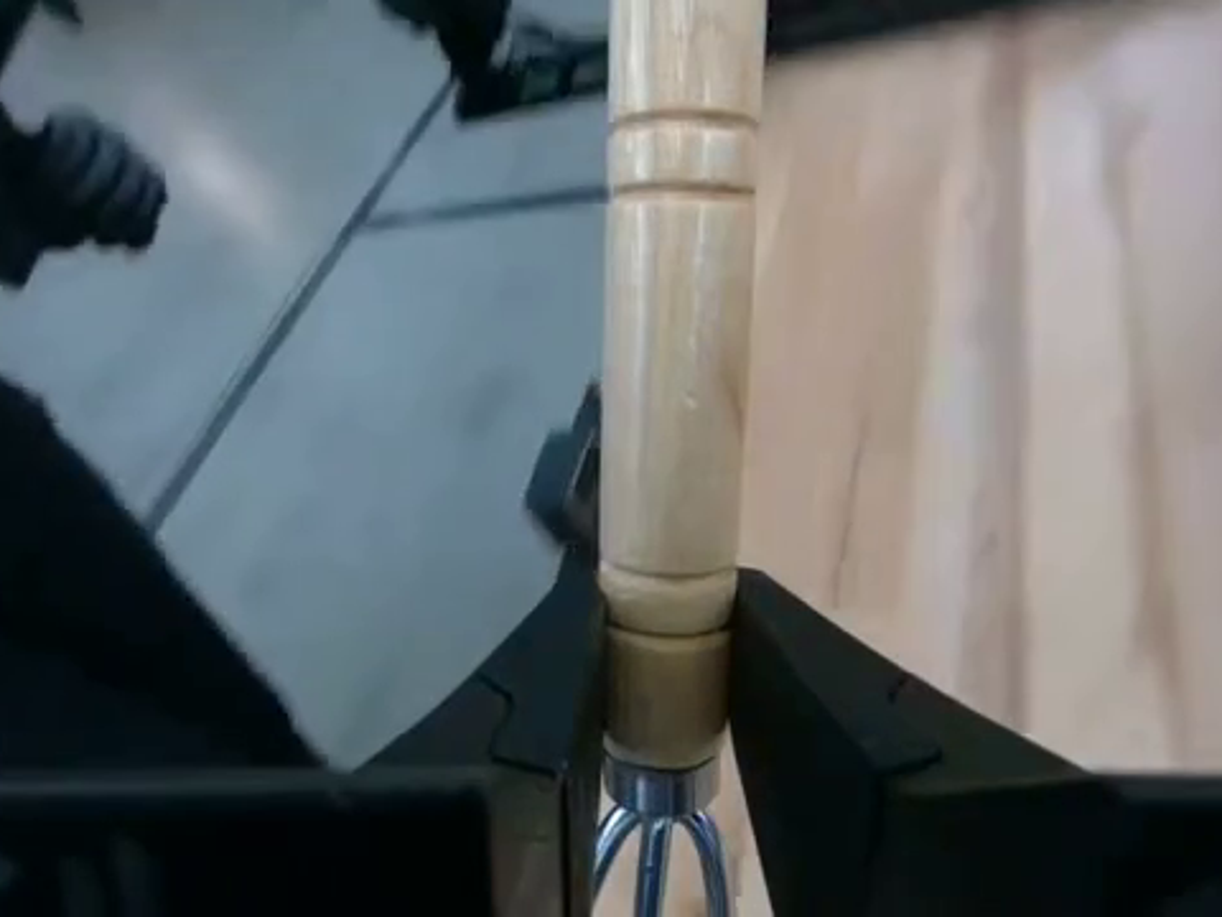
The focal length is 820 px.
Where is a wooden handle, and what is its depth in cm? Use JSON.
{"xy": [688, 42], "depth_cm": 8.7}
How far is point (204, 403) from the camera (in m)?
2.272
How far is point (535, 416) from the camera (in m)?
1.735
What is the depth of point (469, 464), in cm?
172.6
